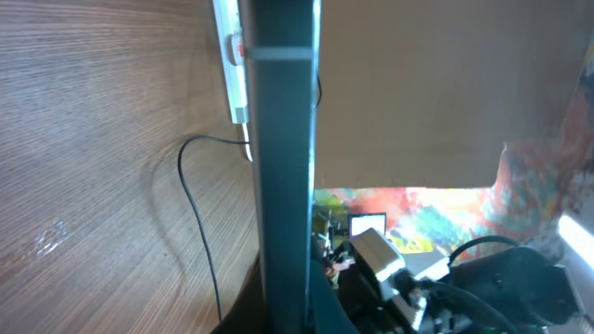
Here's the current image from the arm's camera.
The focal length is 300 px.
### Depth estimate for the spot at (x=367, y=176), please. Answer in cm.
99.9 centimeters

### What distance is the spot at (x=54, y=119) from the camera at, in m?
0.217 meters

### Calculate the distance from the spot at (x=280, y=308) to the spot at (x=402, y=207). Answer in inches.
108.5 inches

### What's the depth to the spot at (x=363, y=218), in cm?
252.2 centimeters

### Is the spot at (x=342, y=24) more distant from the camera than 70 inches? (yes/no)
No

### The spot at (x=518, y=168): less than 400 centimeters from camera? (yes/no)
Yes

